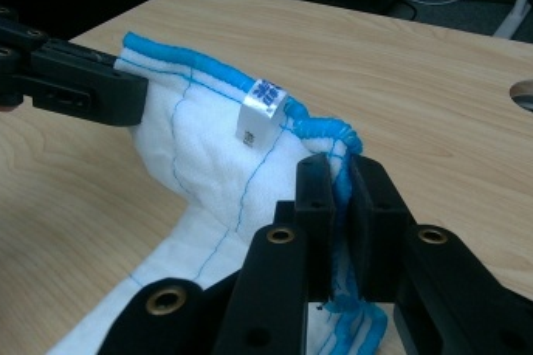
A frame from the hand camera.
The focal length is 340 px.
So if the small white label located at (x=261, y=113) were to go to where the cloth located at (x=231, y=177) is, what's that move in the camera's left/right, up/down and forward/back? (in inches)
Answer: 0.6 inches to the left; 0.8 inches down; 1.3 inches forward
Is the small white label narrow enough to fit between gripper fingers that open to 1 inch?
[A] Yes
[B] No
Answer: A
